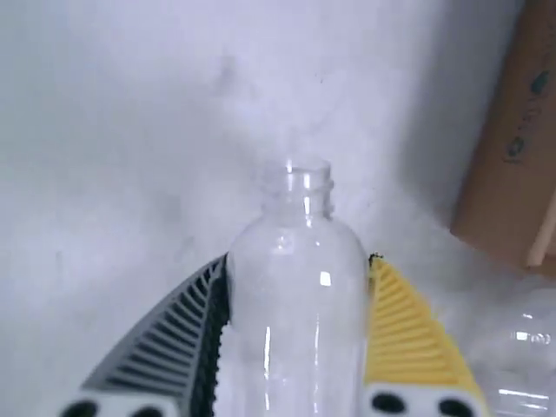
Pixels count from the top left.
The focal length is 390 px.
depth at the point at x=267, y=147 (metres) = 0.163
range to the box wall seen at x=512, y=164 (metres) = 0.143
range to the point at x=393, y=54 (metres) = 0.160
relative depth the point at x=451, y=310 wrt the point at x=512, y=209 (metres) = 0.039
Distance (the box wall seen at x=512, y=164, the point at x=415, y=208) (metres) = 0.040
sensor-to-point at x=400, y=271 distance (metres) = 0.173
